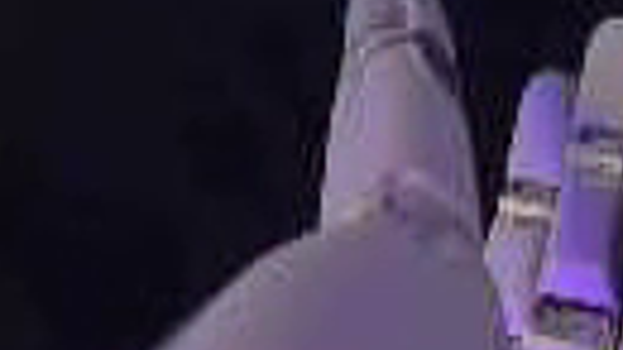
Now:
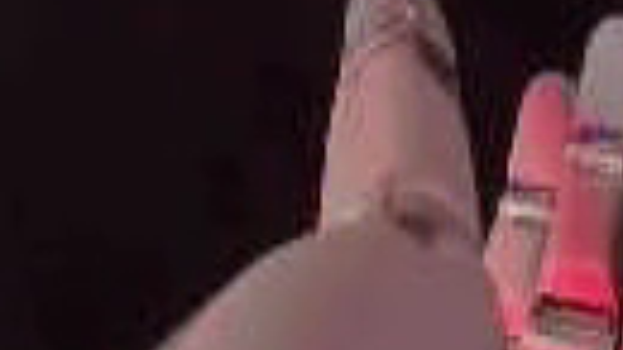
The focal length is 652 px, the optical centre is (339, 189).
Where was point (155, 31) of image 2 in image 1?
out of view
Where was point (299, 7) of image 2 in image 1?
out of view
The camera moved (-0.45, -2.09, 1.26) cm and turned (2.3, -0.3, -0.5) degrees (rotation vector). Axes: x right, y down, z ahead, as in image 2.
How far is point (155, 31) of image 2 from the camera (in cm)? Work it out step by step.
Match in image 1: out of view, so can't triangulate
Depth ≈ 77.9 cm
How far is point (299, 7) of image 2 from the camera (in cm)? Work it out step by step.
Match in image 1: out of view, so can't triangulate
Depth ≈ 74.4 cm
